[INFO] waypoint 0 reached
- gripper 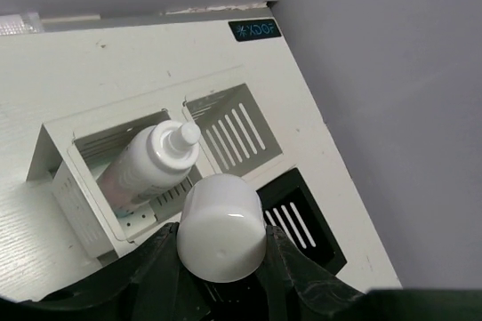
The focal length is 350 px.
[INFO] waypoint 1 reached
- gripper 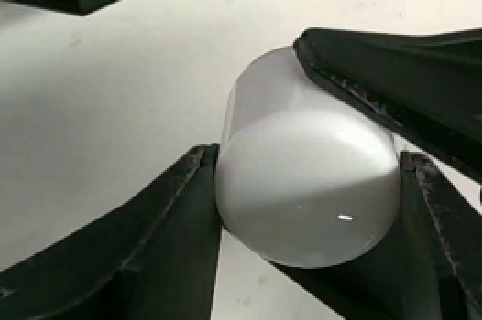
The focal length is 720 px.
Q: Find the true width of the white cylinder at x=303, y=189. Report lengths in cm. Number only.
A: 3.9
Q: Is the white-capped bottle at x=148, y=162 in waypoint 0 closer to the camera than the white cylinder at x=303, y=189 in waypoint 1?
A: nope
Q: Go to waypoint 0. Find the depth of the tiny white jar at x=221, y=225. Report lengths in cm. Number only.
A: 13.0
